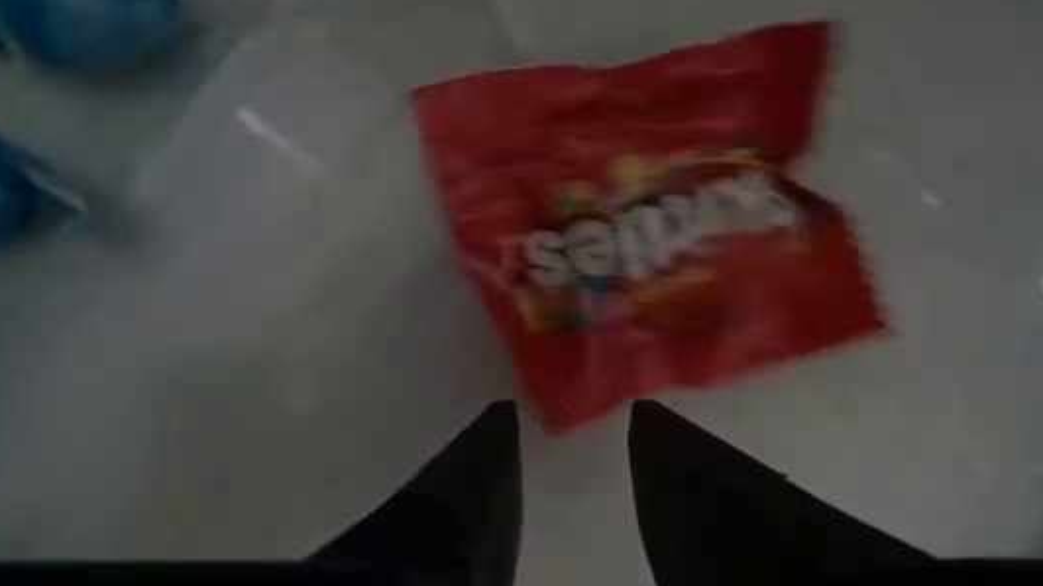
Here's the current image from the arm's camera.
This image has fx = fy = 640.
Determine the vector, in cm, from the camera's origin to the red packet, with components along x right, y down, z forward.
(2.8, -0.8, 11.9)
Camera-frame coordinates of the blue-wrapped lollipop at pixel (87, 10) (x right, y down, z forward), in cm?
(-6.7, -4.8, 9.8)
